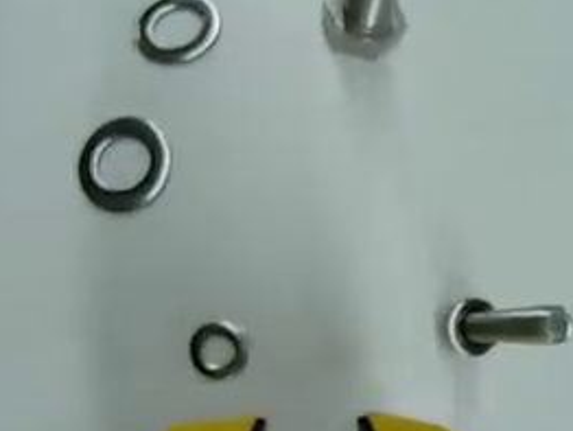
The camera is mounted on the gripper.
### Tell me by how much the small washer near (215, 348) is farther from the camera than the small bolt near (515, 324). Answer in inches. Leave out the unit.
1.5

### i need the depth for the surface at (412, 401)
Answer in inches. Leave out the unit.
5.5

### The surface at (151, 16) is less than 10 inches from camera, true?
yes

### Let me know the depth of the surface at (202, 208). Answer in inches. Leave out the unit.
6.1

### At what distance from the camera does the surface at (351, 191) appear? Answer in inches. Leave out the unit.
6.2

### please estimate depth for the surface at (191, 416)
Answer in inches. Leave out the unit.
5.5

### At what distance from the camera does the surface at (200, 169) appear? Answer in inches. Leave out the unit.
6.3

### Depth to the surface at (241, 237), please. Answer in inches. Leave out the unit.
6.0

